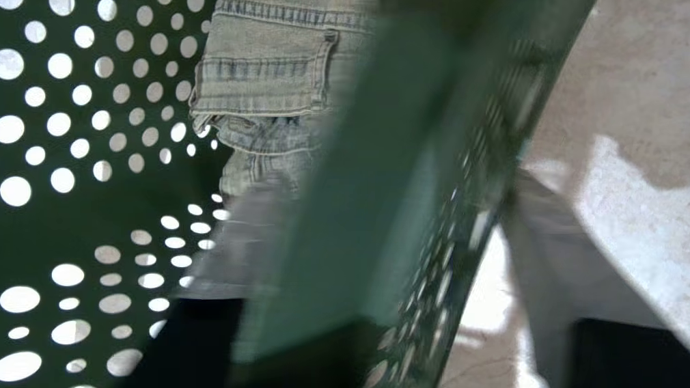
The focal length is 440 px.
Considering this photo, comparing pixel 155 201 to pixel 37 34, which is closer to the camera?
pixel 37 34

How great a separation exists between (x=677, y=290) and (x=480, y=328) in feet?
0.558

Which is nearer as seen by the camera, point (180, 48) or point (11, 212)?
point (11, 212)

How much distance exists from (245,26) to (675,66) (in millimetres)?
325

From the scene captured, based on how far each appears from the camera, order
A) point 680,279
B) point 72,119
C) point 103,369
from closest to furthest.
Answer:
point 103,369, point 72,119, point 680,279

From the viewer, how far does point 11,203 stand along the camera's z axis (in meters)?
0.281

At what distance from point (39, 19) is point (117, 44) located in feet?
0.178

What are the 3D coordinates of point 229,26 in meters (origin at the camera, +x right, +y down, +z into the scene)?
(-0.087, -0.126, 0.328)

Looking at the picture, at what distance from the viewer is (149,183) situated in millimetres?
370

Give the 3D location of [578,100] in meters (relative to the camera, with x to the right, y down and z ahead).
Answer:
(0.191, -0.077, 0.349)

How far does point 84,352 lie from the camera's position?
0.818 ft

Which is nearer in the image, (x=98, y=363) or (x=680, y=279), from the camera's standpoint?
(x=98, y=363)

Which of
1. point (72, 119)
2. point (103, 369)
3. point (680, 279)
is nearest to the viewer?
point (103, 369)

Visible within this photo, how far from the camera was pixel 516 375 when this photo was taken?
42.2cm

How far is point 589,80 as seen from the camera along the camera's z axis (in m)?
0.343

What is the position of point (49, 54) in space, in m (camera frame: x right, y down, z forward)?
(-0.183, -0.086, 0.272)

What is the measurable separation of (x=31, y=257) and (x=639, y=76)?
454 mm

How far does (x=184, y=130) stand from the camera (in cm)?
39.4

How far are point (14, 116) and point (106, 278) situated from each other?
4.59 inches

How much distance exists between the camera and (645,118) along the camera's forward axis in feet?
1.098

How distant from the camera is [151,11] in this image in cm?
32.3

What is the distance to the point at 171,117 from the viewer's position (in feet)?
1.235

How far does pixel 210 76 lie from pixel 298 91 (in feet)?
0.260
